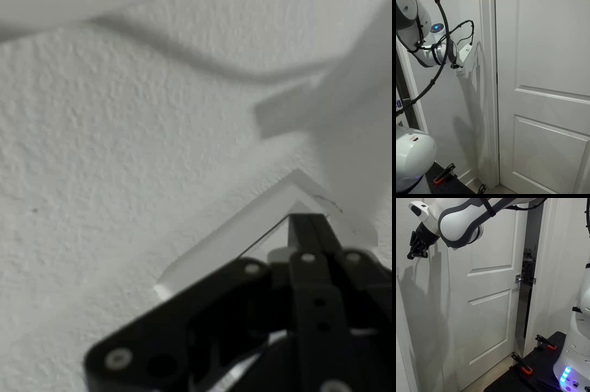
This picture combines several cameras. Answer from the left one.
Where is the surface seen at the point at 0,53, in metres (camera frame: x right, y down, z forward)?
(-0.051, -0.038, 0.111)

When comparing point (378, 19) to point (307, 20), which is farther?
point (378, 19)

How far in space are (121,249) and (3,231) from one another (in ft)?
0.228

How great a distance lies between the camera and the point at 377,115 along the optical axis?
0.307m

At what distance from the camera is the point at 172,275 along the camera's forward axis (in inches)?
8.31

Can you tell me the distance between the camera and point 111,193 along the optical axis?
17.5 centimetres

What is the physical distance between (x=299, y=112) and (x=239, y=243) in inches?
3.85

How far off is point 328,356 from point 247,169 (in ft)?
0.609

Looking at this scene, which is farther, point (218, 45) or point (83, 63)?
point (218, 45)

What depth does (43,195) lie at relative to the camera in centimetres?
15.0

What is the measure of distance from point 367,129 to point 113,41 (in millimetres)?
230

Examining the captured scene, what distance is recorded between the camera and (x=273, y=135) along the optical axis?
251mm

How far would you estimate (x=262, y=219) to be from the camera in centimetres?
23.5

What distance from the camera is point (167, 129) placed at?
0.175m

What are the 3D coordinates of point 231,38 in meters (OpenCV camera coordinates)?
(0.015, -0.066, 0.167)

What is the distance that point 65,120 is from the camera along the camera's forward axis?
0.136 metres

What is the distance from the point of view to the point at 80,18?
120 millimetres

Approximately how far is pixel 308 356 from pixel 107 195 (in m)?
0.120

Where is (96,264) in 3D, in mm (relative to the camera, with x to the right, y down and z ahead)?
(-48, 33, 200)

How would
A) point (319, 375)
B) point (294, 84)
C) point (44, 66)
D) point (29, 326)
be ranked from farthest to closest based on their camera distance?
point (294, 84) > point (29, 326) > point (44, 66) > point (319, 375)

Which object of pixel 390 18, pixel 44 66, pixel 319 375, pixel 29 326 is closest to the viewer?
pixel 319 375

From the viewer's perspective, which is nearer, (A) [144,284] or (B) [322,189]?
(A) [144,284]

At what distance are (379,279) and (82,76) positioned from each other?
10.9cm
